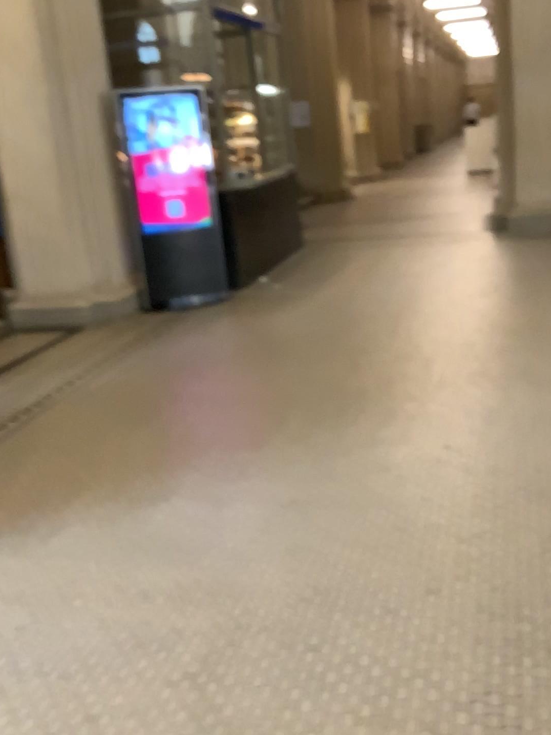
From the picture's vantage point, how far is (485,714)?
2046 millimetres

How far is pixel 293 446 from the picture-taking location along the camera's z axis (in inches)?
152

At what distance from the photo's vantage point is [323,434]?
156 inches

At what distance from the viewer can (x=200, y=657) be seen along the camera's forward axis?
2398 millimetres

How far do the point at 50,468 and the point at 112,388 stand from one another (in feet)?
3.83

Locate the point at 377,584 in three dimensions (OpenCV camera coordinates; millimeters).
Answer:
(327, 692, 2658)

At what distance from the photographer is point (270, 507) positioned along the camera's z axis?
129 inches

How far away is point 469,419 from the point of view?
12.9ft

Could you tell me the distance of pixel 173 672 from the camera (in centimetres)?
234

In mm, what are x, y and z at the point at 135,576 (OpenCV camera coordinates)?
(-476, 713, 2870)

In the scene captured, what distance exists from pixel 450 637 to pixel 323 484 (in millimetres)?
1157

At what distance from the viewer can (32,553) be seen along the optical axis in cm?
312

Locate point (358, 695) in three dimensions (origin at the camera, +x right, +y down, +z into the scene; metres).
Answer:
(0.21, 0.85, 2.17)

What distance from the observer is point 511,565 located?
2.68 m
